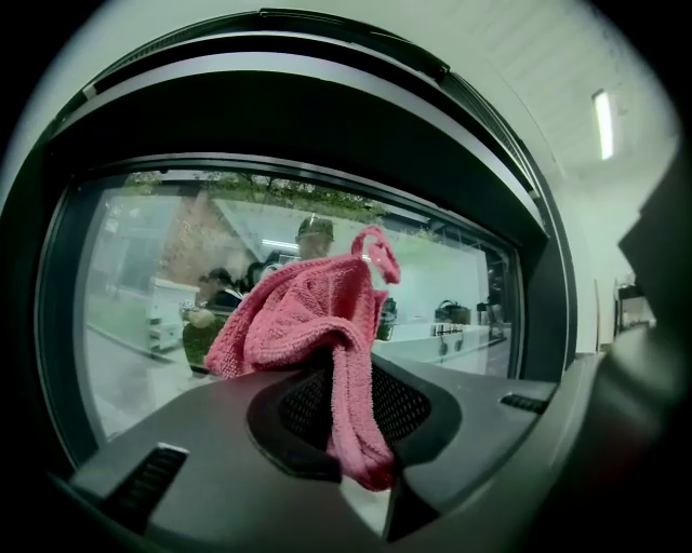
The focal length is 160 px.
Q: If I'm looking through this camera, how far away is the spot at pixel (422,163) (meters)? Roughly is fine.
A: 0.13
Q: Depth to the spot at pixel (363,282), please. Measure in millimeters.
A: 99
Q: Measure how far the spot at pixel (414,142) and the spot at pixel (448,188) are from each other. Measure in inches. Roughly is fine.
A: 3
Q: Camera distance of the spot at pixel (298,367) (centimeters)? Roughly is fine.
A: 7
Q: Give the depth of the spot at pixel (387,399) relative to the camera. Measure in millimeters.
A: 67
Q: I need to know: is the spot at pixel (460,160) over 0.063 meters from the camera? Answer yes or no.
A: Yes.
